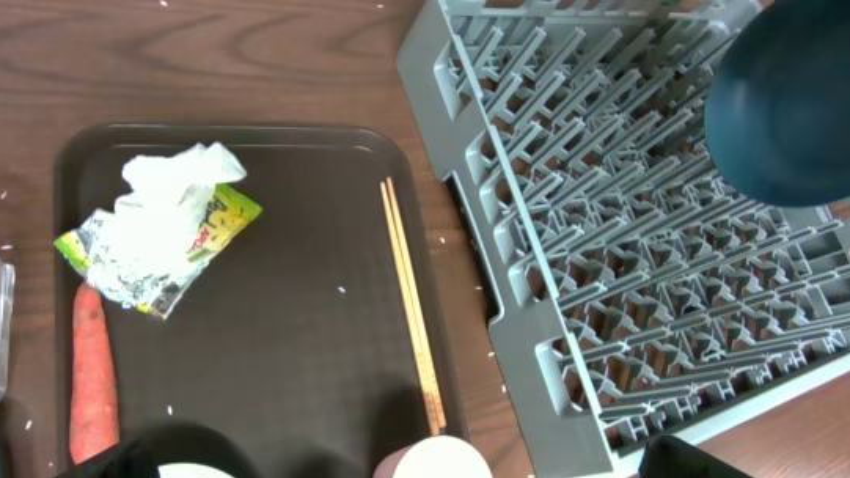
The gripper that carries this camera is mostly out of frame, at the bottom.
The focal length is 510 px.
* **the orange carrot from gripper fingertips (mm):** 330
